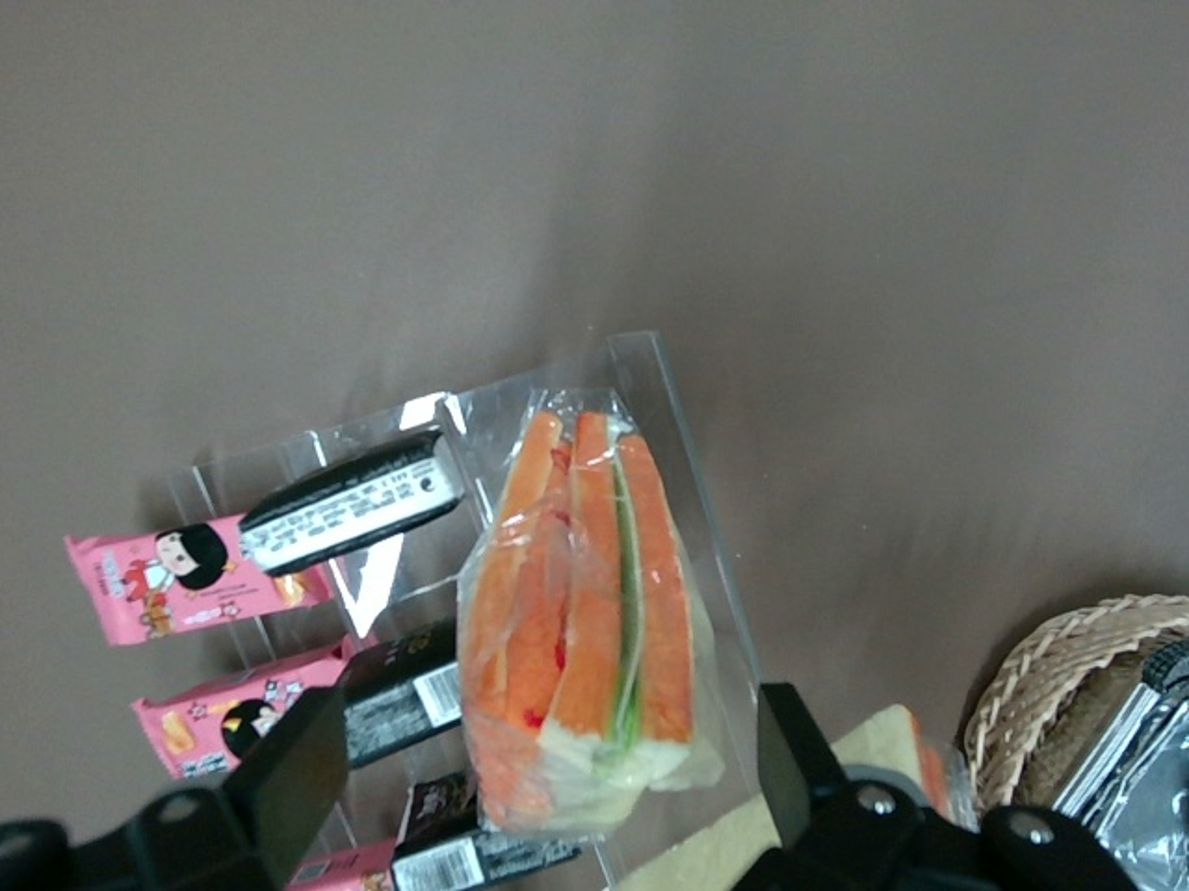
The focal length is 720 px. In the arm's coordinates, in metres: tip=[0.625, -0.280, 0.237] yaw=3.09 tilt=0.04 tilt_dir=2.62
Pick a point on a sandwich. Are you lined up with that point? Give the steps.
Sandwich: pixel (586, 615)
Going straight down, the gripper lands at: (557, 692)
Offset right in the image ≈ 0.007 m
Offset up in the image ≈ 0.014 m
Image right, in the arm's axes = (cos(yaw), sin(yaw)) = (cos(3.09), sin(3.09)) = (-0.999, 0.052)
Image up, in the arm's axes = (-sin(yaw), cos(yaw)) = (-0.052, -0.999)
Move = offset right × image right + offset up × image up = 0.007 × (-0.999, 0.052) + 0.014 × (-0.052, -0.999) = (-0.008, -0.014) m
New position = tip + move = (0.625, -0.280) + (-0.008, -0.014) = (0.617, -0.294) m
Length of the move = √((-0.008)² + (-0.014)²) = 0.016 m
Lined up (within 0.02 m)? 0.016 < 0.02, so yes
